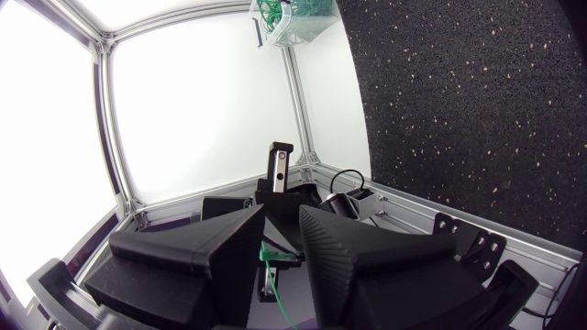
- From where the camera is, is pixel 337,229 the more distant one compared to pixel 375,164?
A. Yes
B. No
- B
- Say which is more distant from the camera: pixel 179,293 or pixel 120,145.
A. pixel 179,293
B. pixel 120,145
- B
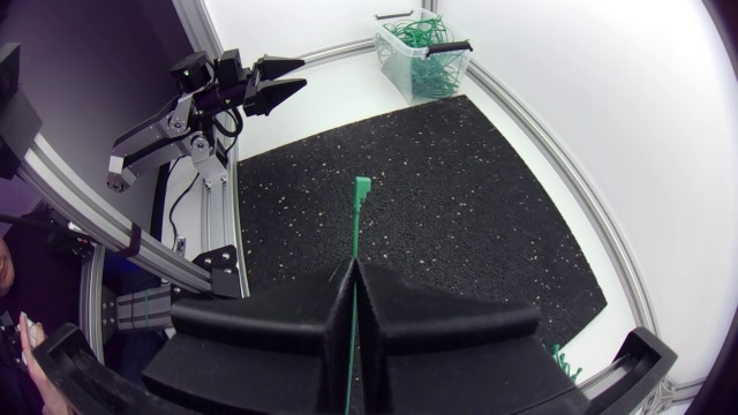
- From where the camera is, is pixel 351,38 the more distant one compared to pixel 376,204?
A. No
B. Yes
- B
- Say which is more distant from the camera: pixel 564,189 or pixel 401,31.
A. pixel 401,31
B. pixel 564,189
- A
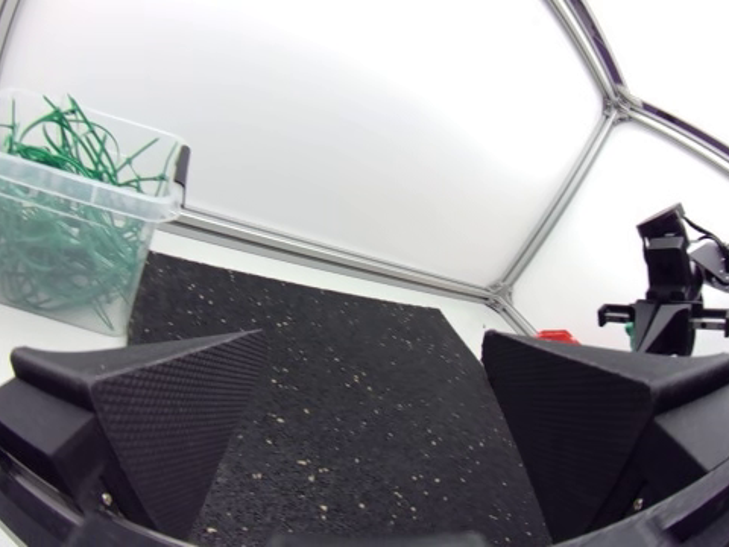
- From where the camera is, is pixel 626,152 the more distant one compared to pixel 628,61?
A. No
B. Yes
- B
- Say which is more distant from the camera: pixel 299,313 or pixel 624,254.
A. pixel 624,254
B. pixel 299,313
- A
